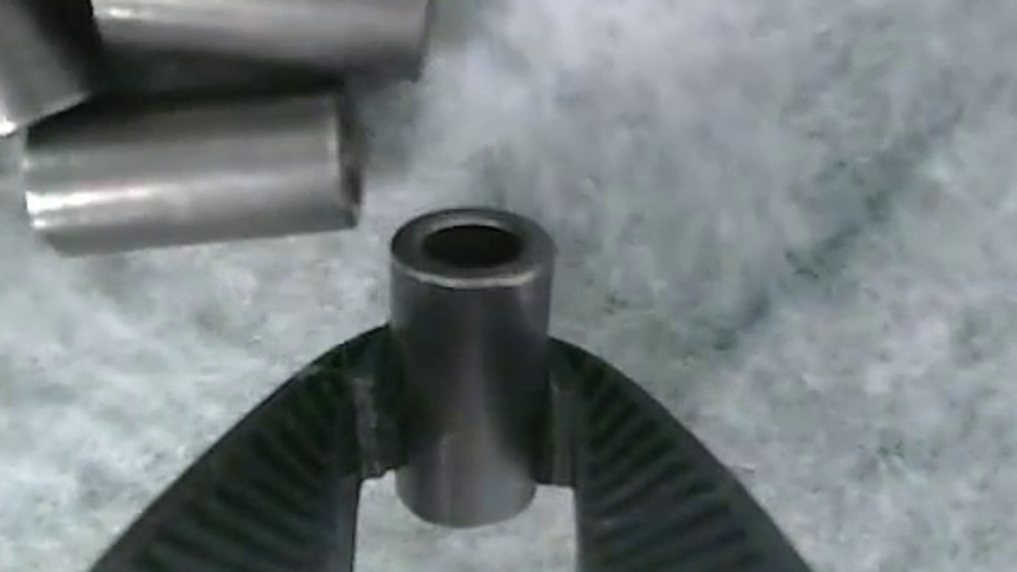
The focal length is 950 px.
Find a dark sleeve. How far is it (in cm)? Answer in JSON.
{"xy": [473, 296], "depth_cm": 9.9}
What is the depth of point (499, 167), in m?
0.122
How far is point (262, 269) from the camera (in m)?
0.123
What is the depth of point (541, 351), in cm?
10.8
